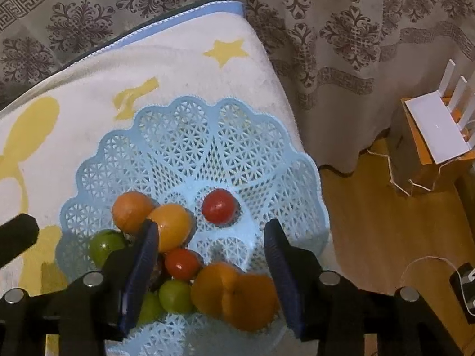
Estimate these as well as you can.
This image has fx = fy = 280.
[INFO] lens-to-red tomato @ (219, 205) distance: 216 mm.
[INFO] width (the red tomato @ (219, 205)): 31 mm.
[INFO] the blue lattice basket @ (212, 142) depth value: 243 mm.
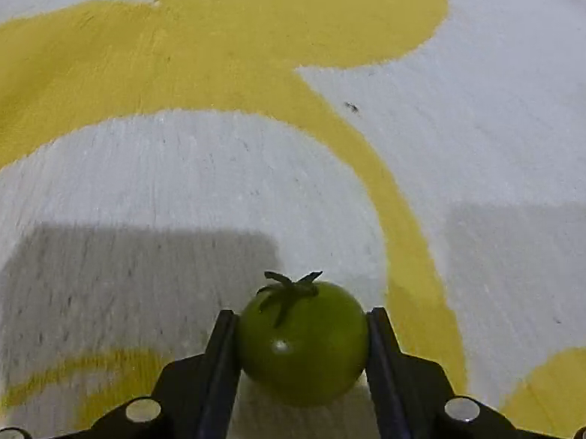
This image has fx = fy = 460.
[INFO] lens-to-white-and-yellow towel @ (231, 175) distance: 157 mm.
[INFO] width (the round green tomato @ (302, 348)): 33 mm.
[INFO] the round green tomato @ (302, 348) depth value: 102 mm.
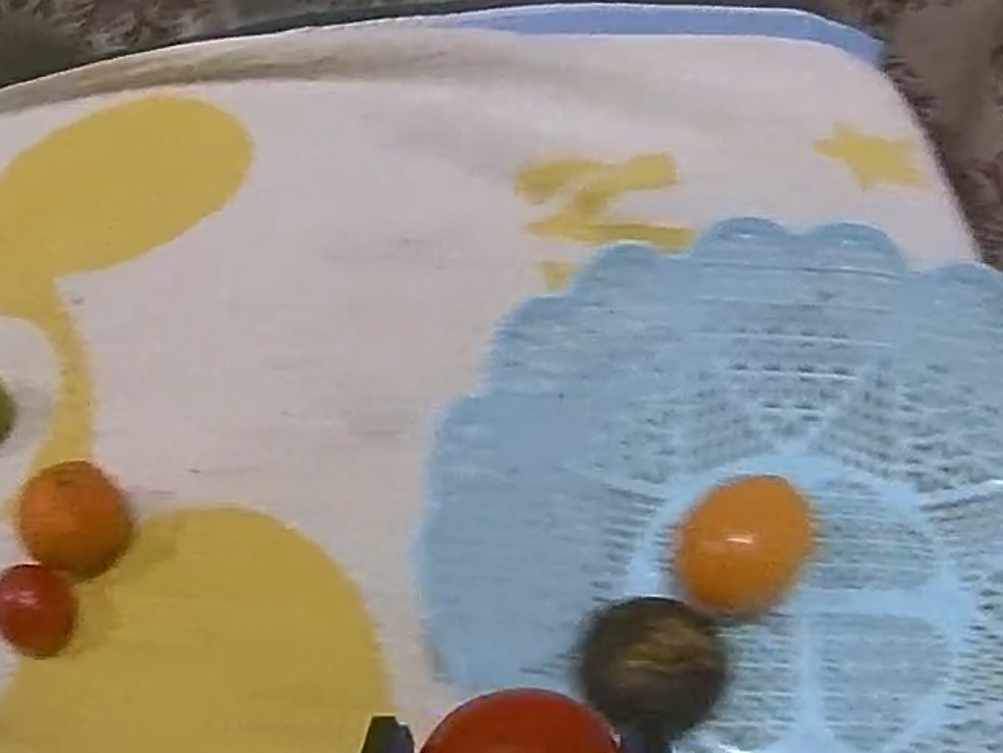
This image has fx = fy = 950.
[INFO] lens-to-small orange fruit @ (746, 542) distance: 250 mm.
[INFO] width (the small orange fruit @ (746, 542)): 44 mm.
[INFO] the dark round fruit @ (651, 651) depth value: 240 mm.
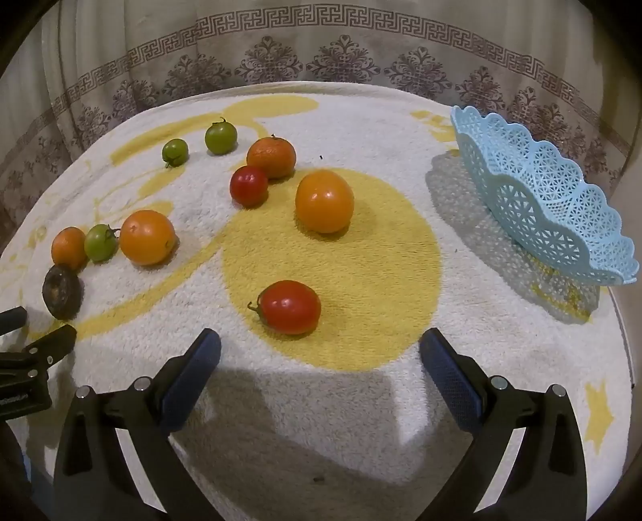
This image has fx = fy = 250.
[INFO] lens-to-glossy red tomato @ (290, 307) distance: 100 mm.
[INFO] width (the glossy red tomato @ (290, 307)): 28 mm.
